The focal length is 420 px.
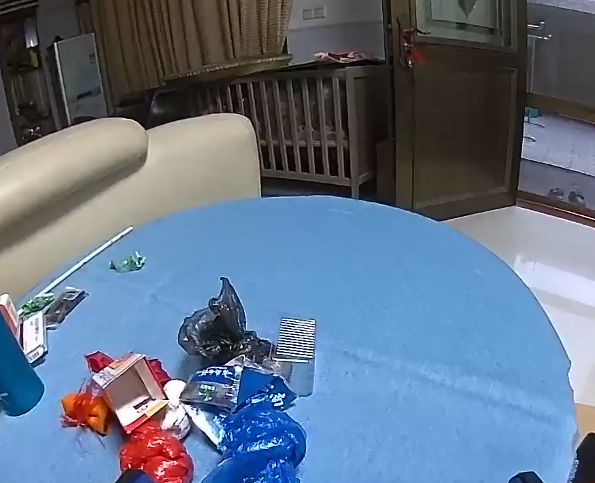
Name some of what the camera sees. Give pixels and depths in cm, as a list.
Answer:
- table (388, 291): 54.5 cm

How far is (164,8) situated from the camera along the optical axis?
10.605 ft

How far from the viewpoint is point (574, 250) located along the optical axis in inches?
73.00

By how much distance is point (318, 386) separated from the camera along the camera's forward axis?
0.404 m

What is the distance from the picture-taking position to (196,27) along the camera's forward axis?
3172 mm

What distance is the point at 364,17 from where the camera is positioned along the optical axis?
8.216 feet

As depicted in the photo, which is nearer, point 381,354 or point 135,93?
point 381,354

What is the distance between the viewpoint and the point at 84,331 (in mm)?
545

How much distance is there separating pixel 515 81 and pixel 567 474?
2349 millimetres

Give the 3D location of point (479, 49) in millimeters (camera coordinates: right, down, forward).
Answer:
(893, -1057, 1878)

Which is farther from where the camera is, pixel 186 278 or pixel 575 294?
pixel 575 294

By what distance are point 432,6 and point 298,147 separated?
110.5 centimetres

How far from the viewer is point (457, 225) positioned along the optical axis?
2158 mm

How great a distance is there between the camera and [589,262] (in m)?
1.741

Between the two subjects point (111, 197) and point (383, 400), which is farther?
point (111, 197)

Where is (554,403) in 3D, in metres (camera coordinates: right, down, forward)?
(0.249, 0.144, 0.326)

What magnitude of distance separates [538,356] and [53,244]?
85.9 centimetres

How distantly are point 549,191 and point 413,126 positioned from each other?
1.307 metres
